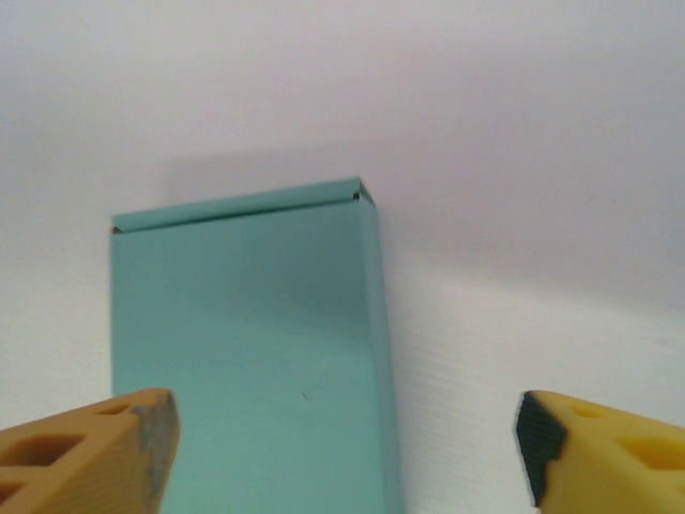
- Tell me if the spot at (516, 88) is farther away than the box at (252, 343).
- Yes
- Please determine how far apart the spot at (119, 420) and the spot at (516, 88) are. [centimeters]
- Around 18.4 centimeters
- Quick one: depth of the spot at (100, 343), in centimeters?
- Around 21.4 centimeters
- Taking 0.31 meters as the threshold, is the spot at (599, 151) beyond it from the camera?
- No
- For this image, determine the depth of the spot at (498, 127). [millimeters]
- Around 177 millimeters
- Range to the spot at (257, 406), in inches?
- Around 5.8 inches
